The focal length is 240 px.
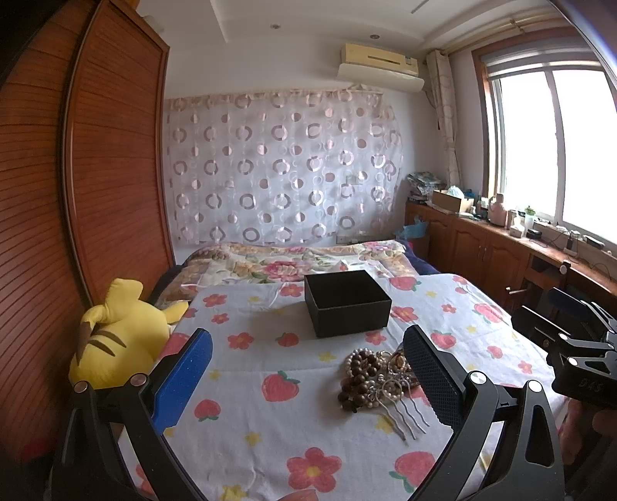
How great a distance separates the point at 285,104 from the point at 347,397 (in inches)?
87.69

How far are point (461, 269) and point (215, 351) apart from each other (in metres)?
1.796

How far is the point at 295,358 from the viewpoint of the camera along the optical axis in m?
0.327

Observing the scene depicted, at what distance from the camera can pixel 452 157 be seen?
70.43 inches

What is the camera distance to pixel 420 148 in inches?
82.18

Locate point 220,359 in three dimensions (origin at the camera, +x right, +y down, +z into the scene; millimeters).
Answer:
(-131, 146, 319)

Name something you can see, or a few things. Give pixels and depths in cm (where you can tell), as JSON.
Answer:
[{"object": "comb", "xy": [405, 416], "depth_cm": 22.1}, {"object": "wooden wardrobe", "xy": [96, 174]}, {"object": "yellow plush toy", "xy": [120, 339], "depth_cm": 45.1}]

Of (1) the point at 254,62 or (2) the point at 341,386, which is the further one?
(1) the point at 254,62

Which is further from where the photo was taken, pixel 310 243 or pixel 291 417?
pixel 310 243

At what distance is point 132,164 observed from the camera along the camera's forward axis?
0.787 metres

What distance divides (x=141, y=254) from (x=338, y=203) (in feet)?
5.759

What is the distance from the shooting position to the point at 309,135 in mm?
1935

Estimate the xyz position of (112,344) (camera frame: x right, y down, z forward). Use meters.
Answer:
(-0.487, 0.206, 0.415)

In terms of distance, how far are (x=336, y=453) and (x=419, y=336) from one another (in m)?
0.191

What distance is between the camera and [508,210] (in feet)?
4.062

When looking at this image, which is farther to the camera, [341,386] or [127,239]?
[127,239]

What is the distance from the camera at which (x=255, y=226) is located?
7.142 ft

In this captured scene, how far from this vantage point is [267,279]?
1150mm
